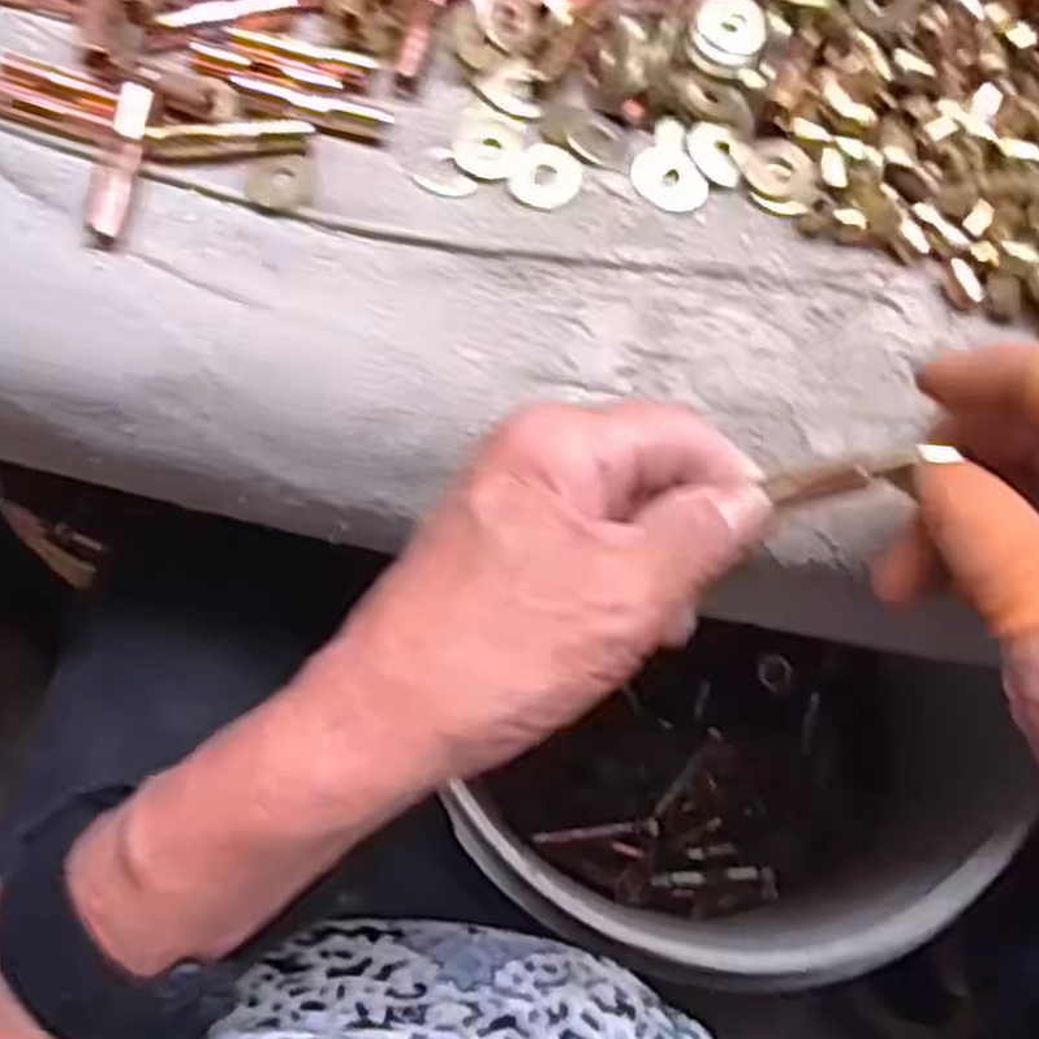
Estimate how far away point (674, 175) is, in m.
0.31
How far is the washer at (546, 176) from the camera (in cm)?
31.2
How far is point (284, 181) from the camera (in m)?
0.30
